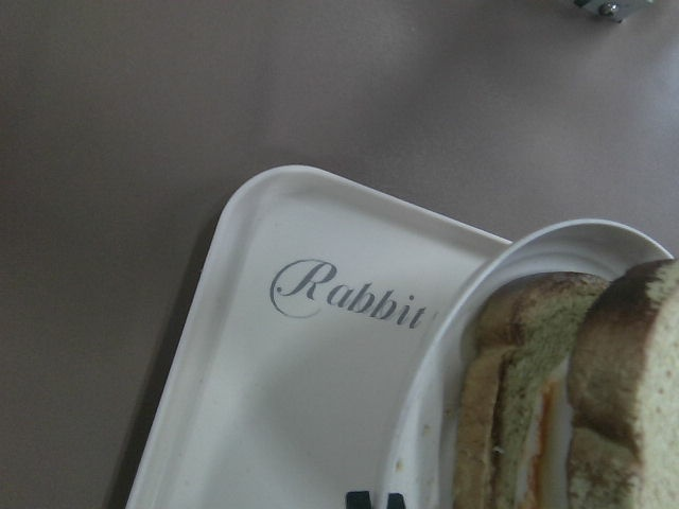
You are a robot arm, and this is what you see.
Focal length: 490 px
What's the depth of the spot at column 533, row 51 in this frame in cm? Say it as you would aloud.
Twenty-seven centimetres.
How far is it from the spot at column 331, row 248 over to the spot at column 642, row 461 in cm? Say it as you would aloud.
Fourteen centimetres.
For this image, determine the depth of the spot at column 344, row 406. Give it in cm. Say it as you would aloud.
Twenty-two centimetres.
